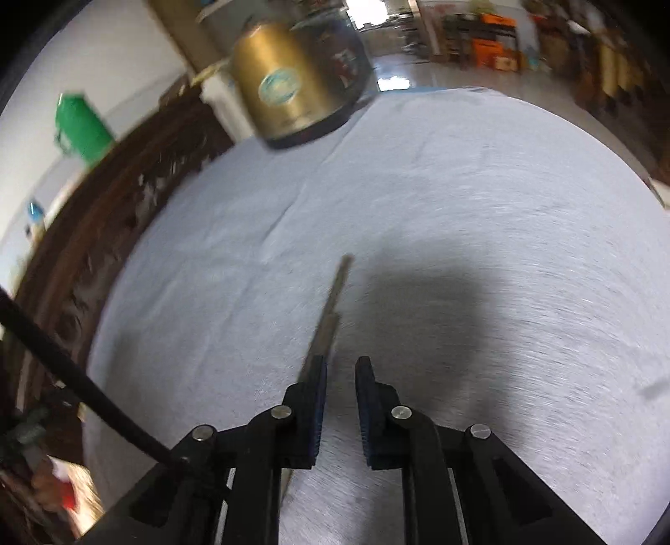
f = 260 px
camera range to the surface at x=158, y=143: 43.0 cm
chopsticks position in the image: x=333, y=302
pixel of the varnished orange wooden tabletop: not found
